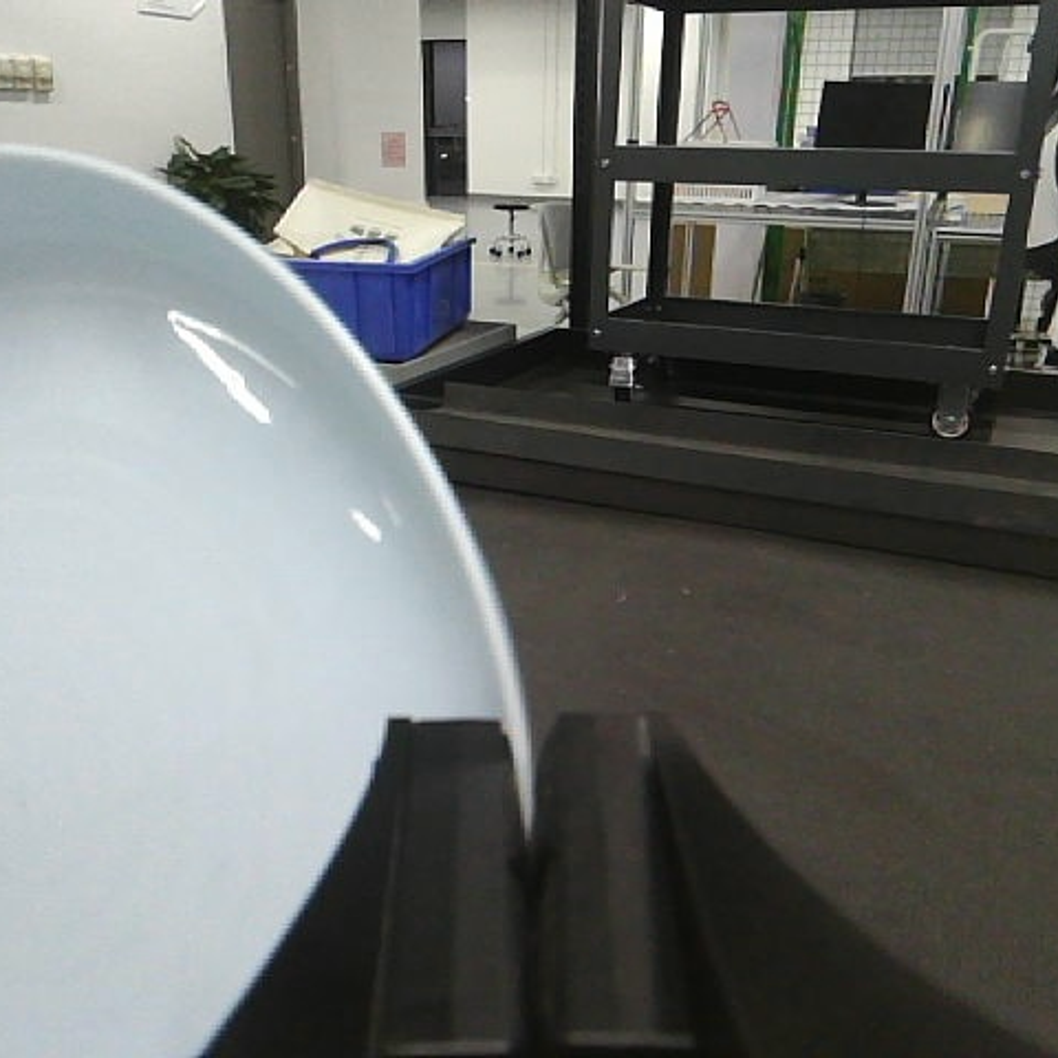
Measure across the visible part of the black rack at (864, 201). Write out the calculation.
Real size ≈ 68.9 cm
Opposite edges: (576, 198), (1031, 204)
Size in the image = √((1031 - 576)² + (204 - 198)²) = 455 px
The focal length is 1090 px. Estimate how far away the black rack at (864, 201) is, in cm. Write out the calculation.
Depth = focal length × real size / size in the image = 1090 × 68.9 / 455 = 165.1 cm
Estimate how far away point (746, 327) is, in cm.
192.8
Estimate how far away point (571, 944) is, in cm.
8.3
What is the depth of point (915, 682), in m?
0.827
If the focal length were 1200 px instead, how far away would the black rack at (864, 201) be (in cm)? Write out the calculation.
Depth = focal length × real size / size in the image = 1200 × 68.9 / 455 = 181.7 cm
